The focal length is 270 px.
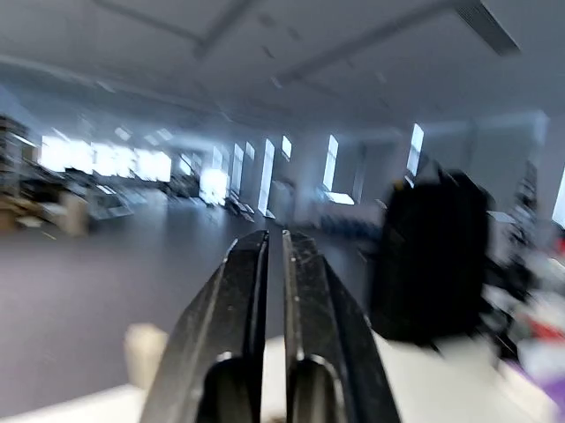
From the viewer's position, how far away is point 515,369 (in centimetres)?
53.9

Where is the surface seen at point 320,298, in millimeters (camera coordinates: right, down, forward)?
(8, 16, 60)

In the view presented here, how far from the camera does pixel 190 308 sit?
61 millimetres

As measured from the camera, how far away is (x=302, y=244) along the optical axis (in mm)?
76

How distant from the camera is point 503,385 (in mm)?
547

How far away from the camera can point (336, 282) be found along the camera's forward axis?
6.6 cm

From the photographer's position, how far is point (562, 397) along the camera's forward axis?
0.46 meters

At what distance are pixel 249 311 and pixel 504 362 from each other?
30.22 inches

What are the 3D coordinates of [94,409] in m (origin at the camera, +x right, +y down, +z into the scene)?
(-0.267, 0.260, 0.374)

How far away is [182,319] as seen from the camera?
5.9cm

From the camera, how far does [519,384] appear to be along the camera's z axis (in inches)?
20.48

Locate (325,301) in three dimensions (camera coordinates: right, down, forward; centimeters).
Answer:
(0.9, 1.7, 6.0)

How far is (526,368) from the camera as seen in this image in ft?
1.70
